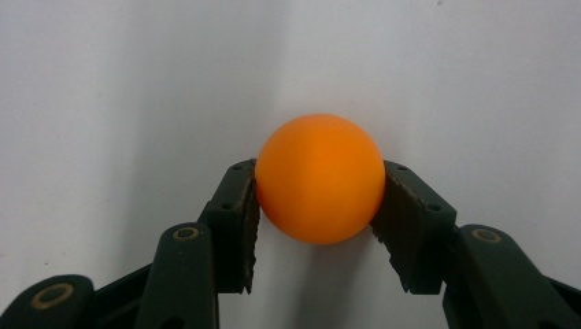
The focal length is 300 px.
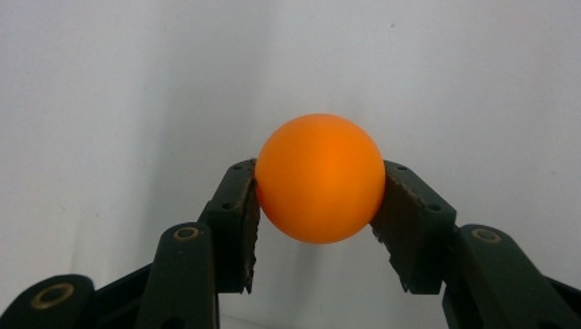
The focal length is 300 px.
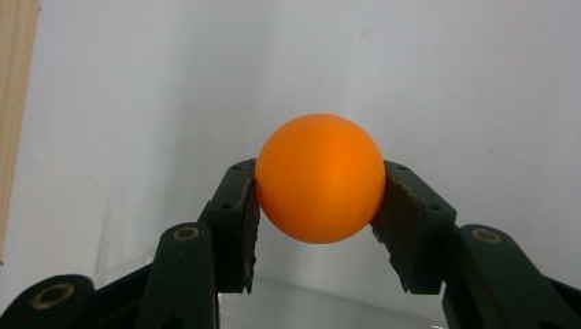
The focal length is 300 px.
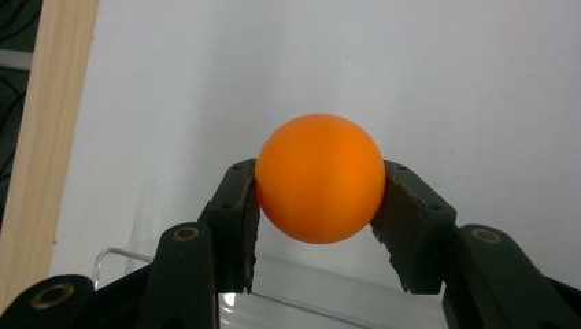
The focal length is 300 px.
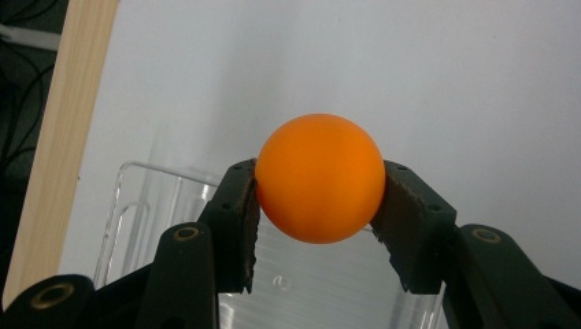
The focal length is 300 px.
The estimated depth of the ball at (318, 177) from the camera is 0.07 m.
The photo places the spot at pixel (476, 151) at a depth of 0.24 m.
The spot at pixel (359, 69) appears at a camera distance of 0.26 m.
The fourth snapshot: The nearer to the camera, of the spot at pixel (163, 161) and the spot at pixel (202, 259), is the spot at pixel (202, 259).
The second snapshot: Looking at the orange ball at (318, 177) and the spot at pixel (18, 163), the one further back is the spot at pixel (18, 163).
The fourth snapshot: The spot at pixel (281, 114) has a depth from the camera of 0.25 m.
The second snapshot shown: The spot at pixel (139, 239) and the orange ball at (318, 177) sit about 0.15 m from each other.
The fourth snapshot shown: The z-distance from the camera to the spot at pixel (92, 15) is 0.30 m.
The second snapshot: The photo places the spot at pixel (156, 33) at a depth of 0.17 m.
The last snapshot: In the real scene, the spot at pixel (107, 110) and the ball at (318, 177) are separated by 0.33 m, point to point.
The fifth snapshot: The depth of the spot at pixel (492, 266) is 0.05 m.
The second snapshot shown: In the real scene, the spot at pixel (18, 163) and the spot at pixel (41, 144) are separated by 0.02 m, point to point.
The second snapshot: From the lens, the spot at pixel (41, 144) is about 0.18 m away.
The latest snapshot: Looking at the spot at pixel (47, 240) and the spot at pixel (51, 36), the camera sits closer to the spot at pixel (47, 240).
